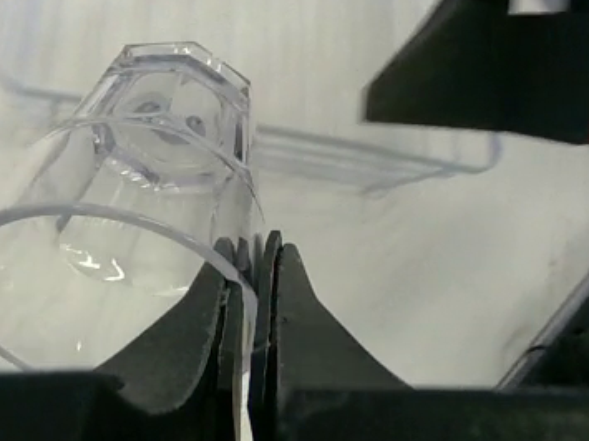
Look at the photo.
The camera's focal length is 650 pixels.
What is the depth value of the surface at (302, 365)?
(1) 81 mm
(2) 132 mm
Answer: 1
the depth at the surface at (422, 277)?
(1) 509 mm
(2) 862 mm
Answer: 1
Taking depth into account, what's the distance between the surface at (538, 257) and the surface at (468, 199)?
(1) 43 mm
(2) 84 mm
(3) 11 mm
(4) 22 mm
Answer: 2
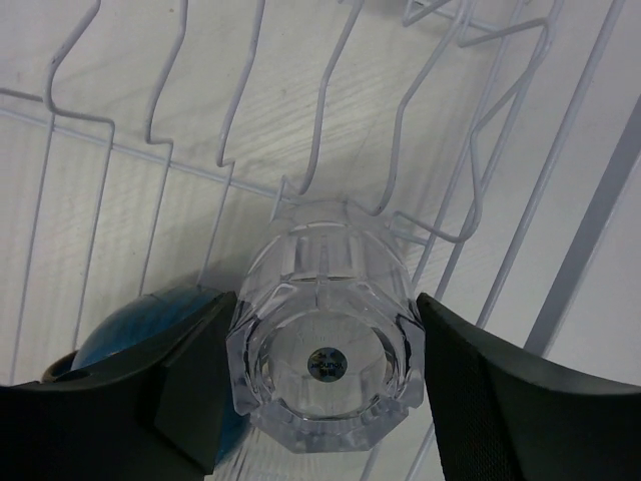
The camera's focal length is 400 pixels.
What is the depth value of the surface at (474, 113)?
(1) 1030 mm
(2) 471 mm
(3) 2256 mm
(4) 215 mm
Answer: 4
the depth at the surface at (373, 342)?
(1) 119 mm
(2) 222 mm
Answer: 1
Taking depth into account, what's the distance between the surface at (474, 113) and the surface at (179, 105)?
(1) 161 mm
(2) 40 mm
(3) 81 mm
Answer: 1
